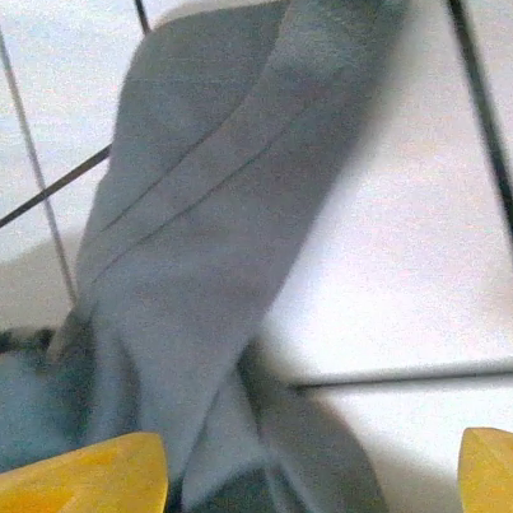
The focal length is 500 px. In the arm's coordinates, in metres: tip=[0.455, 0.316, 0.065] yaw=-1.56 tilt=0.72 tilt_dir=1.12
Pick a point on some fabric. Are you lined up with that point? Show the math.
Fabric: at (245, 99)
Going straight down, the gripper lands at: (426, 377)
Gap right in the image ≈ -0.049 m
Gap up in the image ≈ 0.074 m
Image right, in the arm's axes = (cos(yaw), sin(yaw)) = (cos(-1.56), sin(-1.56)) = (0.011, -1.000)
Image up, in the arm's axes = (-sin(yaw), cos(yaw)) = (1.000, 0.011)
Move = gap right × image right + gap up × image up = -0.049 × (0.011, -1.000) + 0.074 × (1.000, 0.011) = (0.073, 0.050) m
Goal = tip + move = (0.455, 0.316) + (0.073, 0.050) = (0.528, 0.366) m
Distance to move = √(0.073² + 0.050²) = 0.088 m
Lined up (within 0.02 m)? 0.088 ≥ 0.02, so no
